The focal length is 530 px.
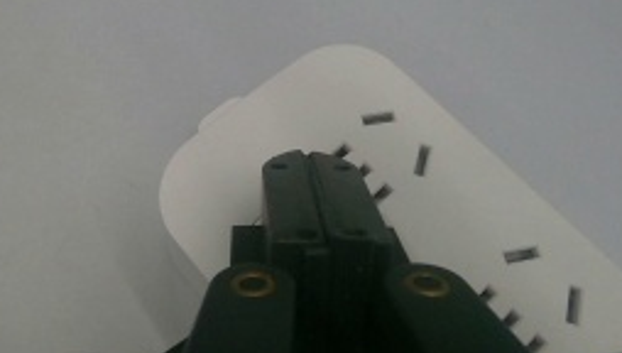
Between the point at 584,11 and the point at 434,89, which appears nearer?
the point at 434,89

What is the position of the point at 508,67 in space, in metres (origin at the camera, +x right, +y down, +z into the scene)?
(0.062, -0.035, 0.178)

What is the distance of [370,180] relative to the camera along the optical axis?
120mm

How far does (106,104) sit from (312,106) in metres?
0.066

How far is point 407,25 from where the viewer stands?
179 mm

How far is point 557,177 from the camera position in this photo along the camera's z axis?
0.540 ft

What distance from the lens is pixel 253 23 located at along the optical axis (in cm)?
17.0

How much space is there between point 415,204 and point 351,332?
0.050 meters

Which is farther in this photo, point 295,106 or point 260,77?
point 260,77

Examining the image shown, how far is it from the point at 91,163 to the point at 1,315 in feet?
0.149

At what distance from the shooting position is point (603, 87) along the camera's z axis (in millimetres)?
180

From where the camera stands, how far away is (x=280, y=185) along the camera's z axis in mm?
85

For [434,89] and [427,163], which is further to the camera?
[434,89]

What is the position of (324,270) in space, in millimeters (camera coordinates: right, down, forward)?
(2, 13, 72)

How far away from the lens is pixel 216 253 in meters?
0.108

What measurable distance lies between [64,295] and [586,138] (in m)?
0.157

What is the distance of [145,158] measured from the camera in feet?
0.481

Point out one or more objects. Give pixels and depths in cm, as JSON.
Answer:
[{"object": "strip", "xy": [464, 226], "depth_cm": 11.9}]
